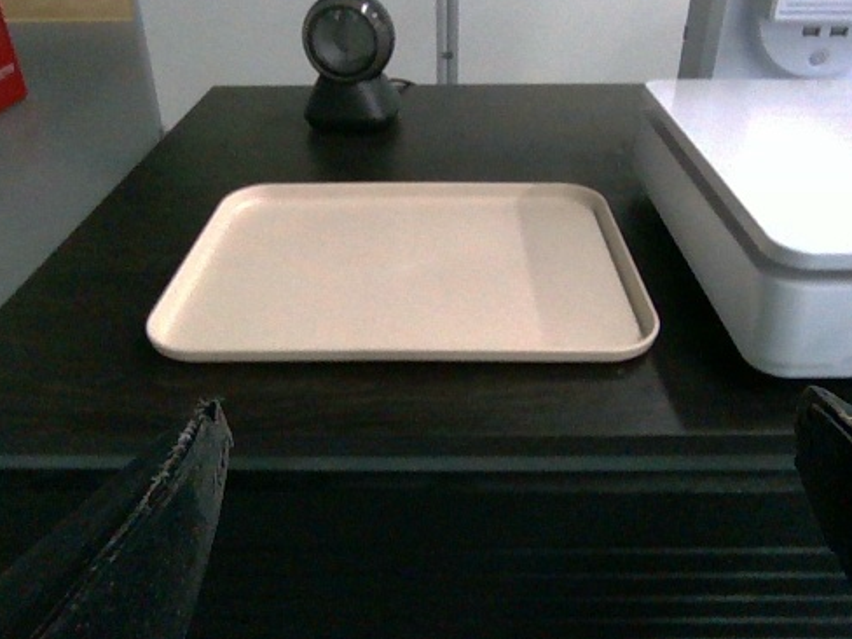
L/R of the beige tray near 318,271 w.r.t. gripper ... left
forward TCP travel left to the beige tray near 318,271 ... 33.7 cm
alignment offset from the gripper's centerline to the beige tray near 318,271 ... 9.4 cm to the left, then 18.3 cm down
